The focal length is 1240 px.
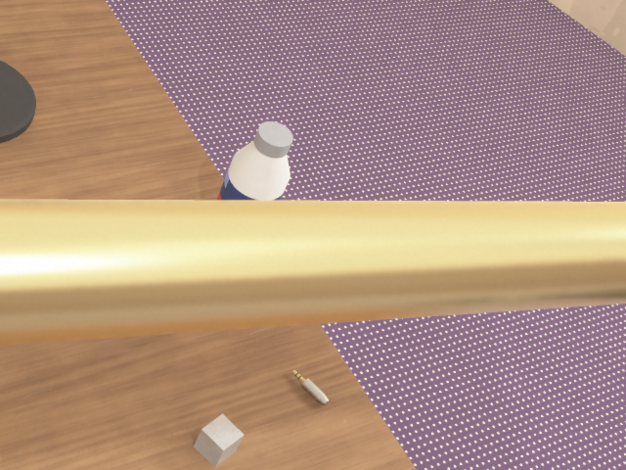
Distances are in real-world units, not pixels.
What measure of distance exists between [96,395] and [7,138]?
0.892ft

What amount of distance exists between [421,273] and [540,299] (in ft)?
0.259

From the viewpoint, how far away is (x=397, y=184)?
2.598 metres

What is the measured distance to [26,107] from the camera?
1115 mm

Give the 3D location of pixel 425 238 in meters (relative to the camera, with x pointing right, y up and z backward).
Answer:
(0.047, -0.001, -0.520)

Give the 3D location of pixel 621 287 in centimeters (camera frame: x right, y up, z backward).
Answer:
(14.8, -2.5, -59.5)

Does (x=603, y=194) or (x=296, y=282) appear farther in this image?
(x=603, y=194)

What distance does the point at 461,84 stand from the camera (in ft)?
9.600

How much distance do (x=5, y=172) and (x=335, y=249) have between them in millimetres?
645

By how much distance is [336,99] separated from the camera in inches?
107.40

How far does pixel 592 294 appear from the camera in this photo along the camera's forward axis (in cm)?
58.6

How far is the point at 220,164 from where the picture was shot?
8.063ft

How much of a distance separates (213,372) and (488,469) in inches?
49.36

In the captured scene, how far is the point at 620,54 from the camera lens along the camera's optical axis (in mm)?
3267

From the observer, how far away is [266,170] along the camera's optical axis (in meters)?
1.024

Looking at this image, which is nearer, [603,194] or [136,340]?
[136,340]

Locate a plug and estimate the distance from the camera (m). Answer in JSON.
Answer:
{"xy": [312, 389], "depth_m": 1.011}

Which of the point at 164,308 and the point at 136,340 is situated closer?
the point at 164,308
